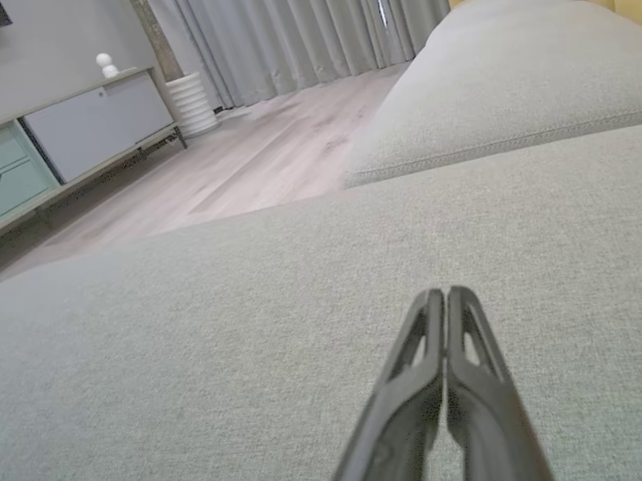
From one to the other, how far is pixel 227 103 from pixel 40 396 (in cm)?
407.8

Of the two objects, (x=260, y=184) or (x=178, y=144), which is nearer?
(x=260, y=184)

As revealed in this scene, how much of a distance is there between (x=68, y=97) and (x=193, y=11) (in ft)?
5.680

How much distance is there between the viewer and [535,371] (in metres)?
0.195

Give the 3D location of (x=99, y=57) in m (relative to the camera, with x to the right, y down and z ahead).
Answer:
(-1.199, -1.015, 3.101)

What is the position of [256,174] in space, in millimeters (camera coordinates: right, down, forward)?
(-257, -275, 2177)

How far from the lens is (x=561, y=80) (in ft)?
2.032

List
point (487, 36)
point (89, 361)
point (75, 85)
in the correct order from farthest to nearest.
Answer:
point (75, 85)
point (487, 36)
point (89, 361)

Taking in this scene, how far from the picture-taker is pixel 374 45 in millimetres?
3648

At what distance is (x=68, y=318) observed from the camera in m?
0.439

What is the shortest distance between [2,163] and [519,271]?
244.2 cm

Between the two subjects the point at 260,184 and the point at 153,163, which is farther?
the point at 153,163

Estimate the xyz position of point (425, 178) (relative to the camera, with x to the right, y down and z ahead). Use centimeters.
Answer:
(9.3, -5.7, 43.7)

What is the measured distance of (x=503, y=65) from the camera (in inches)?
30.46

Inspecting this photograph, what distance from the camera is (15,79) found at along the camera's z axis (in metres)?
2.750

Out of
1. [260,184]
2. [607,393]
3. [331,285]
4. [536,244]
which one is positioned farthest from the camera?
[260,184]

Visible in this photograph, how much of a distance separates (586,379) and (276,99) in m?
3.857

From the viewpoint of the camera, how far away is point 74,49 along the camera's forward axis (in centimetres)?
309.8

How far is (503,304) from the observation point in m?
0.236

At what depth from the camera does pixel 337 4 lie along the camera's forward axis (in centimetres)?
360.1

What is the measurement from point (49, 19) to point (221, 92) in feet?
4.464

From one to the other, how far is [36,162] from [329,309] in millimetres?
2433

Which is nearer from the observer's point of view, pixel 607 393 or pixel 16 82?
pixel 607 393
